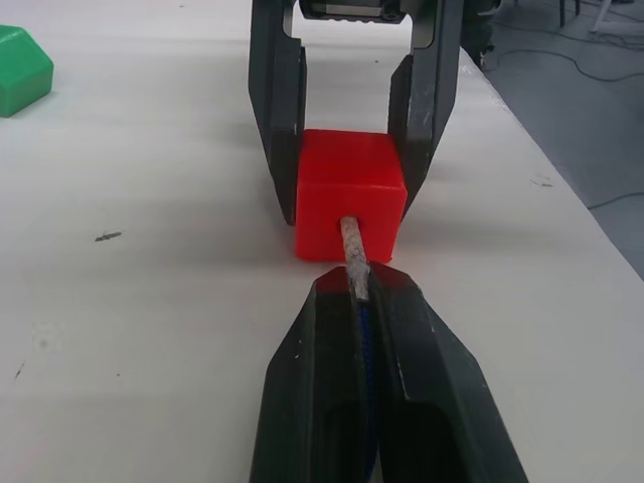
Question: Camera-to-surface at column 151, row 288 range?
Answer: 4.4 inches

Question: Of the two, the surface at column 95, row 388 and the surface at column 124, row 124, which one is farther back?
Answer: the surface at column 124, row 124

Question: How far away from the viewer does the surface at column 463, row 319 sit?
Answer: 4.2 inches

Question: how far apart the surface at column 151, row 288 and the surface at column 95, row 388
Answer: 1.2 inches

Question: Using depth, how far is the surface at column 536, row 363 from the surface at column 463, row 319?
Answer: 0.8 inches

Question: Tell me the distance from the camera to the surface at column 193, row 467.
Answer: 3.1 inches

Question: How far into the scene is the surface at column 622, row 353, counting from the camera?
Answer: 4.0 inches

